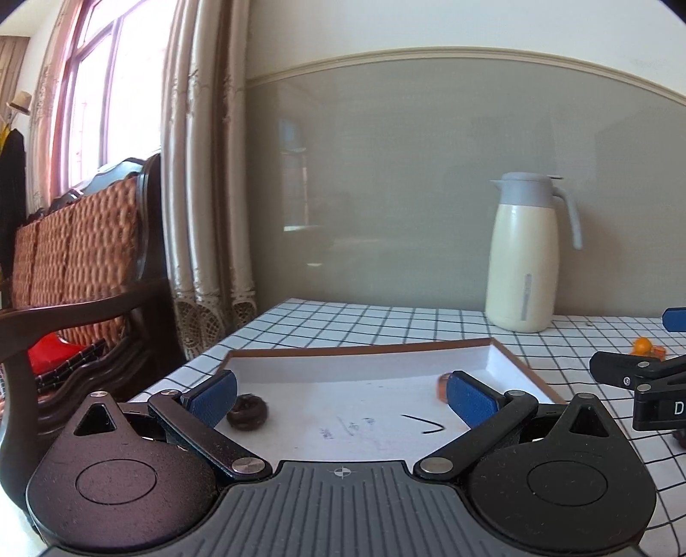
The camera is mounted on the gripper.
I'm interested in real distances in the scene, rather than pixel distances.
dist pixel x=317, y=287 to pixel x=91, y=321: 518 mm
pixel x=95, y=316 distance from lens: 512 mm
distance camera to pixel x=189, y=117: 573 mm
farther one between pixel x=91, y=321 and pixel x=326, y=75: pixel x=326, y=75
